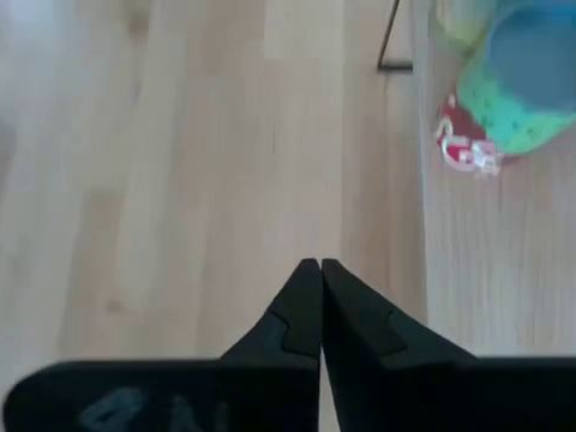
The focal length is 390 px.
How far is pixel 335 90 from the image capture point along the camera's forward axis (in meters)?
0.44

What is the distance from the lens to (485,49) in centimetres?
18.8

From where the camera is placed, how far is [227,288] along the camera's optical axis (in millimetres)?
392

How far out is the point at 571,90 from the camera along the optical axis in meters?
0.18

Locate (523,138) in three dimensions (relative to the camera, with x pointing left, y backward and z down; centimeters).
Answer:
(-12.2, -20.2, -4.0)

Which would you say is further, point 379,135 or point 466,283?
point 379,135

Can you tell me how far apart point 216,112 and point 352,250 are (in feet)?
0.71

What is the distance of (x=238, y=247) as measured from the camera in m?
0.40

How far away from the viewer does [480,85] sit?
0.641 ft

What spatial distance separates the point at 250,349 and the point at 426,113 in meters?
0.25

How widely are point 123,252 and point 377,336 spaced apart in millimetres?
389

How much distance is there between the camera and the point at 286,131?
0.43 metres

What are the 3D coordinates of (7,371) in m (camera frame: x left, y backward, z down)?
(0.282, -0.382, 0.157)

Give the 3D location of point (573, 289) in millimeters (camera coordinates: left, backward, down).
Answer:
(-172, -235, 44)

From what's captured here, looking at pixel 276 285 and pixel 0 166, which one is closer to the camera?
pixel 276 285

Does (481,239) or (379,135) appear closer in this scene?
(481,239)

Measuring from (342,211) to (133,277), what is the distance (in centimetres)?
22.7

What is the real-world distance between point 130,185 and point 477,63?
13.94 inches

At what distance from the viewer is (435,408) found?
0.04m

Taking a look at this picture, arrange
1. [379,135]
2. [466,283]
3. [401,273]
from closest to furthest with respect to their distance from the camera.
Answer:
[466,283] → [401,273] → [379,135]

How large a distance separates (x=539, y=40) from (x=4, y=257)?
50.1 centimetres

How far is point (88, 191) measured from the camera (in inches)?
16.66

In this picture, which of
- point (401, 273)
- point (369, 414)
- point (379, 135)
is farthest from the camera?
point (379, 135)
